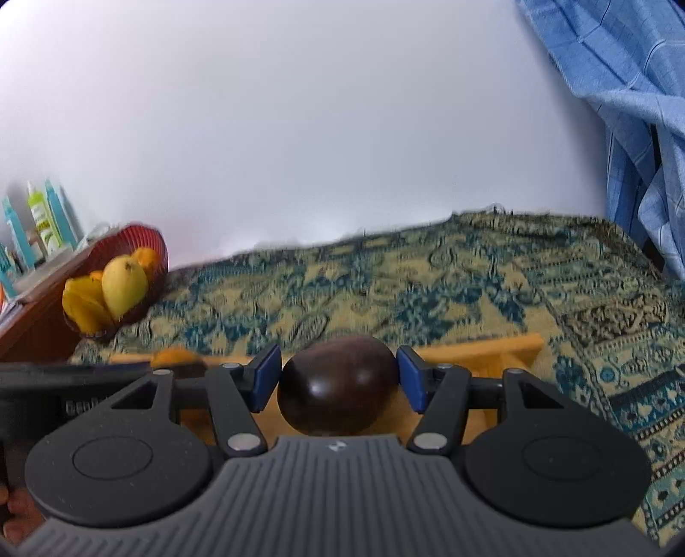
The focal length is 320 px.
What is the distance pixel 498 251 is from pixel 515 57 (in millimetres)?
337

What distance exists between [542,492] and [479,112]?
0.52 m

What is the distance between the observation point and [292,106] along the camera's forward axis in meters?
0.46

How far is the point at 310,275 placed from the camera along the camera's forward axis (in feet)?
1.26

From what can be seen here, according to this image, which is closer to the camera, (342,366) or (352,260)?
(342,366)

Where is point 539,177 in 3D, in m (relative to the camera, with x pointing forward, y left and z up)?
(0.455, -0.344, 0.165)

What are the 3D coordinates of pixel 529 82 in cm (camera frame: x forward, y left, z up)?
(38.0, -30.8, 30.8)

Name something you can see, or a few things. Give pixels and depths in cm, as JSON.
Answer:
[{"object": "glossy dark brown fruit", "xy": [338, 390], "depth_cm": 11.3}]

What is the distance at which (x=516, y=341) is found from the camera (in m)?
0.17

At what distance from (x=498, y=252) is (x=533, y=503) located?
12.94 inches

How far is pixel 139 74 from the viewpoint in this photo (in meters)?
0.44

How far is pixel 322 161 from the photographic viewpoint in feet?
1.64

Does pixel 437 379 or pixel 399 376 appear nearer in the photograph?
pixel 437 379

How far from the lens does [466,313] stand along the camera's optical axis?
0.811 feet

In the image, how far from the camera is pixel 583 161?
42.1 cm

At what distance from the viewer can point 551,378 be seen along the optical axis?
0.17 meters

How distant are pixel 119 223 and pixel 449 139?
71.3 centimetres

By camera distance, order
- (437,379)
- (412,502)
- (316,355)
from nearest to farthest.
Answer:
1. (412,502)
2. (437,379)
3. (316,355)
